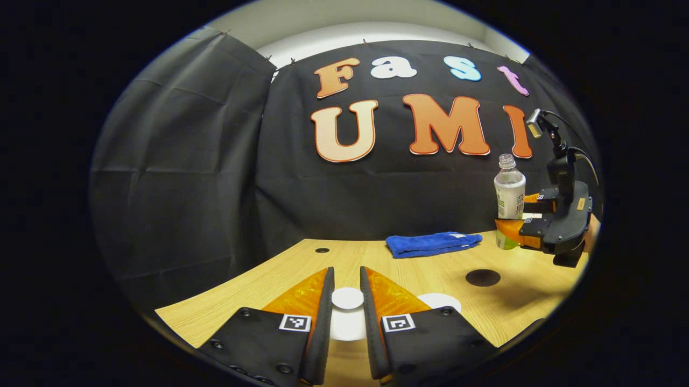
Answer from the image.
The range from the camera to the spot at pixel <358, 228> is 77.8cm.
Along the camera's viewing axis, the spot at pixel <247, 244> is 71.7cm out.
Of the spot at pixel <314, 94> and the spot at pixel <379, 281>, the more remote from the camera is the spot at pixel <314, 94>.
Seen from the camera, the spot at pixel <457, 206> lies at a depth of 62.6cm.
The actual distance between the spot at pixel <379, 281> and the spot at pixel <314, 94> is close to 102.6cm.
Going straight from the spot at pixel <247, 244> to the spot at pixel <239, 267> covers 14.3cm.
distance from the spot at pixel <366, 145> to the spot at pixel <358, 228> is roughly 42.9cm
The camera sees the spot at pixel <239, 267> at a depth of 61.8cm.
